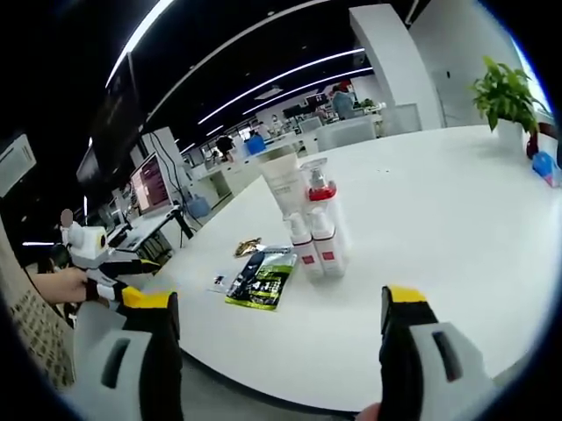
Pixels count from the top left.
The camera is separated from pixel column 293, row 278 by 29.8 centimetres.
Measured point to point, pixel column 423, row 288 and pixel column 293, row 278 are 20.9 centimetres apart.
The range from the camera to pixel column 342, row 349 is 15.8 centimetres.
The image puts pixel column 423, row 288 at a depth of 17.0 centimetres.
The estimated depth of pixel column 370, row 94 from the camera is 425.0 centimetres.
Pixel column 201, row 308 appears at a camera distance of 30.4 centimetres.
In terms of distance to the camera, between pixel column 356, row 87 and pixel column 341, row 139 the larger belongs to pixel column 356, row 87.
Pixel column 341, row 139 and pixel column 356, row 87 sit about 484.7 centimetres from each other.
